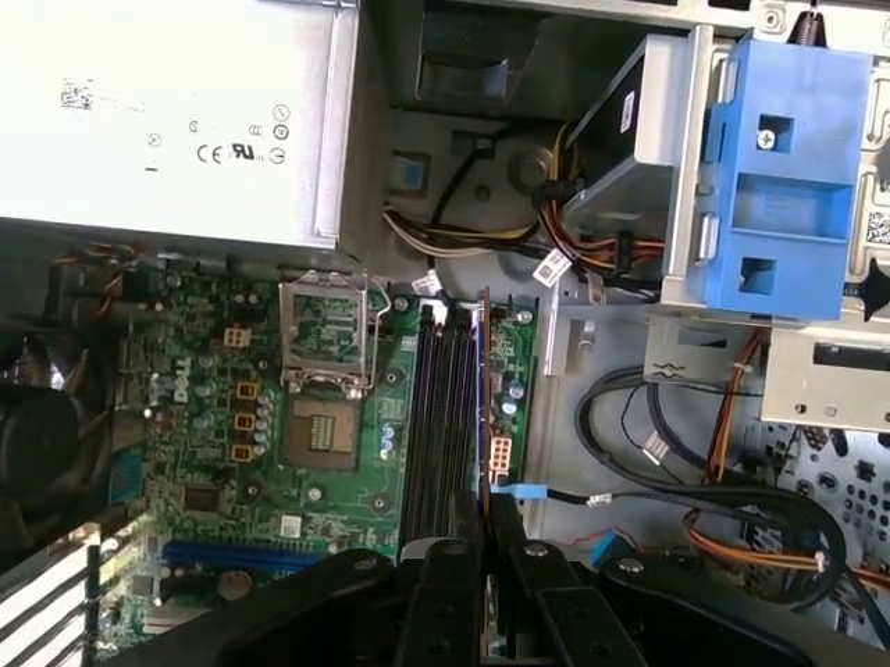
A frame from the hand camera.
What does the square processor socket at <323, 427> measure across? Answer: 4.1 cm
What distance is the blue drive bracket from the camera at? Answer: 16.9 cm
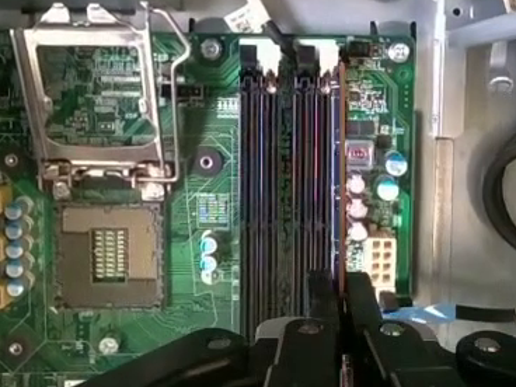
What distance is the motherboard from the camera at? Answer: 21.5 cm
